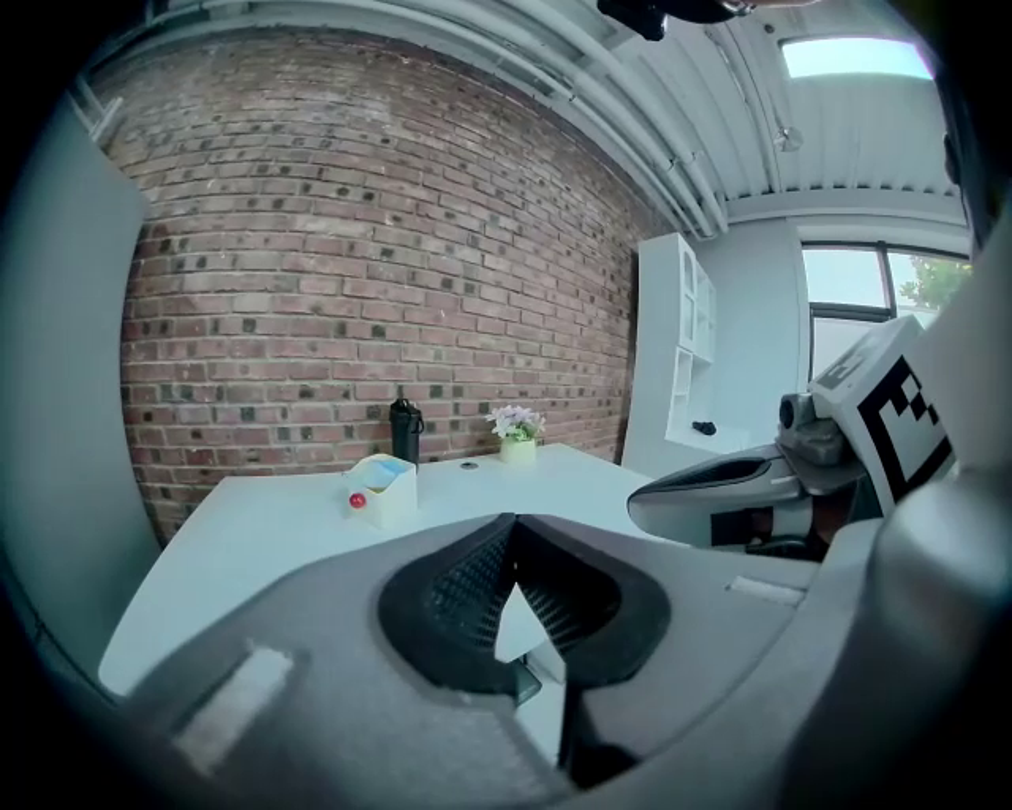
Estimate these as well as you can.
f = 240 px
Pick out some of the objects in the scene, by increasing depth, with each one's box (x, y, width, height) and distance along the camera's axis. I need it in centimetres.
- white tissue box: [346, 454, 71, 74], 39.3 cm
- black water bottle: [389, 399, 35, 66], 58.3 cm
- potted pink flower: [485, 405, 61, 60], 76.0 cm
- white shelf cabinet: [623, 234, 125, 242], 106.3 cm

